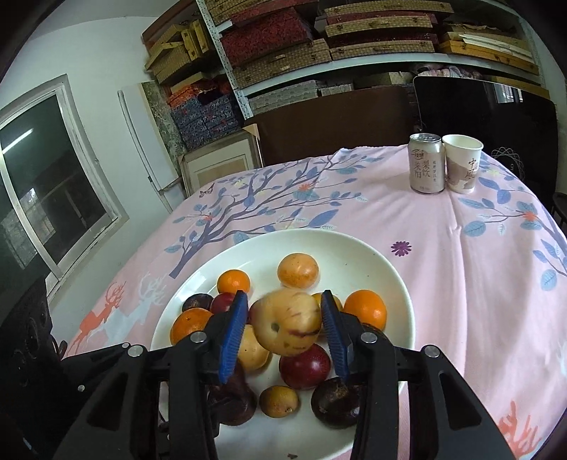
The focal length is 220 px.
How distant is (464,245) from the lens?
7.65 inches

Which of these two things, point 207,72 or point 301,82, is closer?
point 301,82

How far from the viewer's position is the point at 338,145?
40.21 inches

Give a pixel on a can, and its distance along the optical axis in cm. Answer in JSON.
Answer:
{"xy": [426, 164], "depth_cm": 26.6}

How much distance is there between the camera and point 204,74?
1148 millimetres

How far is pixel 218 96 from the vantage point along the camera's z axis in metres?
1.245

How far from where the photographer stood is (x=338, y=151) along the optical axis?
531mm

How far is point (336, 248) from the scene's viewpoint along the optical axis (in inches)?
9.22

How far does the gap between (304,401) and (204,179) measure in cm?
142.5

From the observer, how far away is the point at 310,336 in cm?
10.1

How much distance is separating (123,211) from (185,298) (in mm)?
1263

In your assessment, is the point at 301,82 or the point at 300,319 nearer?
the point at 300,319

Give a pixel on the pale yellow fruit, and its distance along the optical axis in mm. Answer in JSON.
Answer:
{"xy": [288, 327], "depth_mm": 99}

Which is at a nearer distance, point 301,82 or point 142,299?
point 142,299

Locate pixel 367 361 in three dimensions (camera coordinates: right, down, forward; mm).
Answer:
(30, 44, 68)

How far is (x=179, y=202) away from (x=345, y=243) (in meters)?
1.530

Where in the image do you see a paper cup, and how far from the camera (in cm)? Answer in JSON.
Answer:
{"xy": [461, 164], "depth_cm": 23.2}

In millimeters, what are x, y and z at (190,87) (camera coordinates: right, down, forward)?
(-657, -1077, 1139)

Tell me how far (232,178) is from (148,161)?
1.015 meters

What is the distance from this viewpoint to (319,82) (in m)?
0.939
